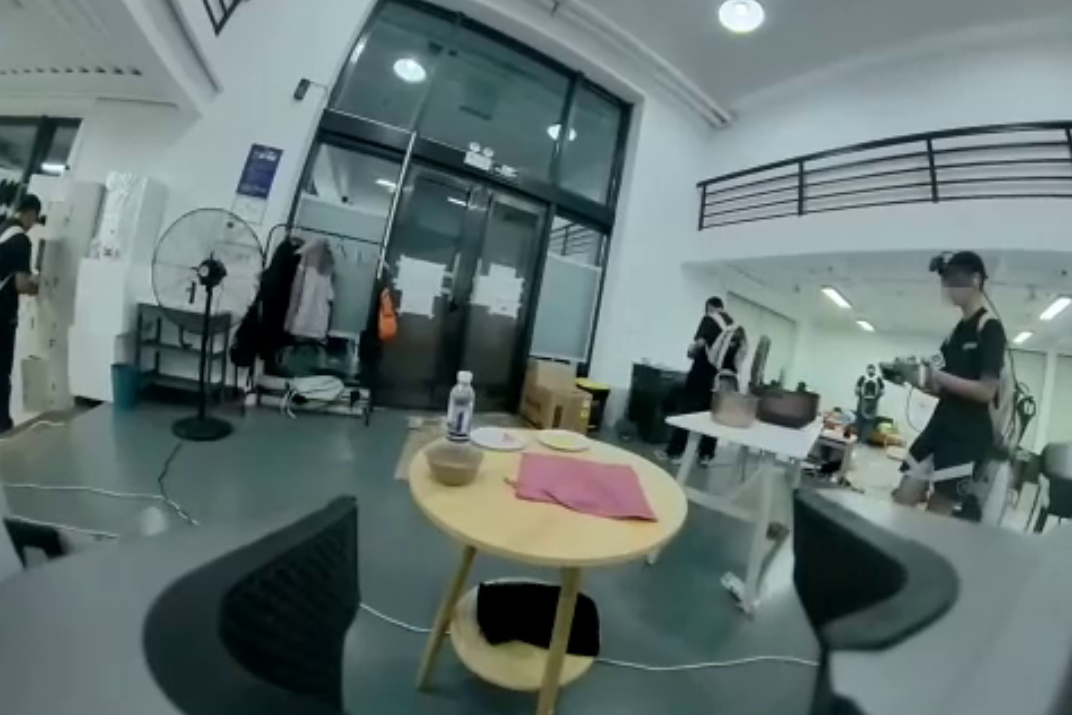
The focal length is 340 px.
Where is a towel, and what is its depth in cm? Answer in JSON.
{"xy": [593, 487], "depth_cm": 67.5}
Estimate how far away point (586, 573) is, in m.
1.336
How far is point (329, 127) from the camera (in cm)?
245.3
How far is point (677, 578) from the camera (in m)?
1.359
